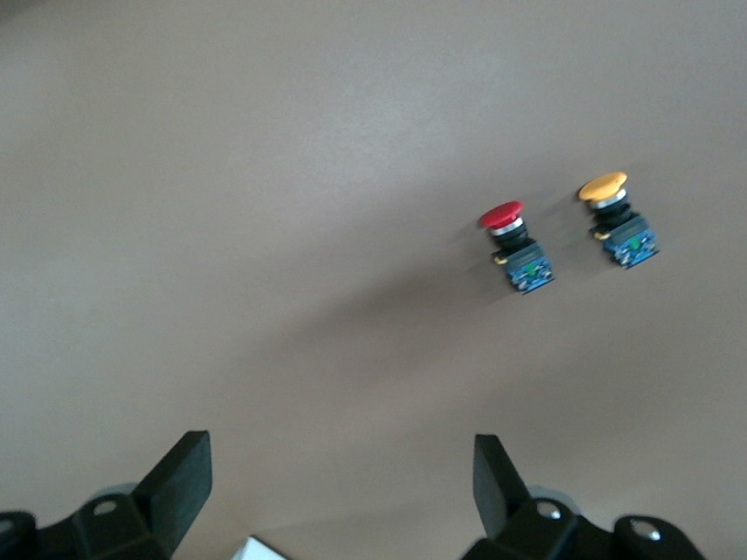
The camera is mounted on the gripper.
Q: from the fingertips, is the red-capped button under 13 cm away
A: no
